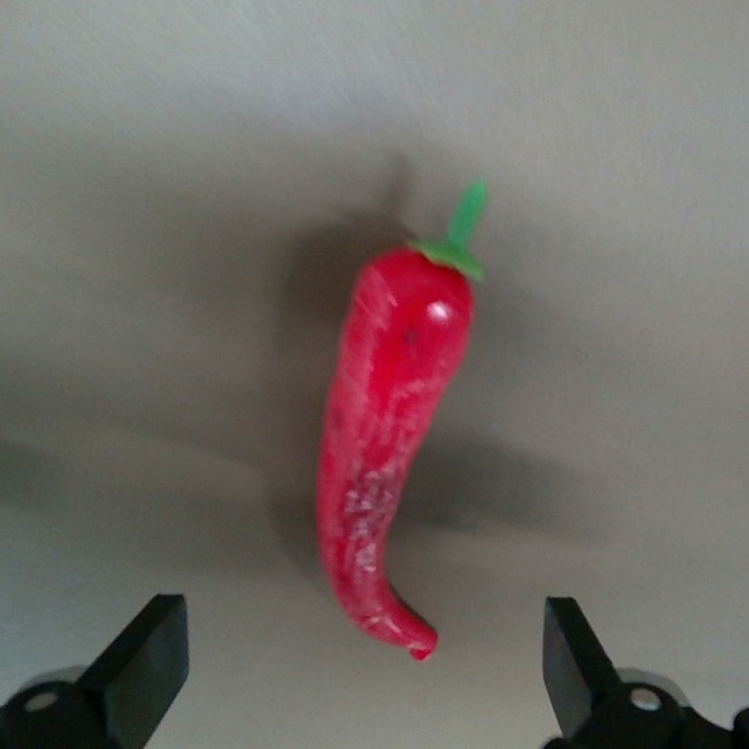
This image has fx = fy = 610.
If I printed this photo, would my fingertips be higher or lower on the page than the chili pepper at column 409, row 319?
In the photo, the fingertips appear lower than the chili pepper at column 409, row 319.
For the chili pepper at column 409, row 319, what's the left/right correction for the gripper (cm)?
The off-center distance of the chili pepper at column 409, row 319 from the gripper centerline is 1.1 centimeters right.
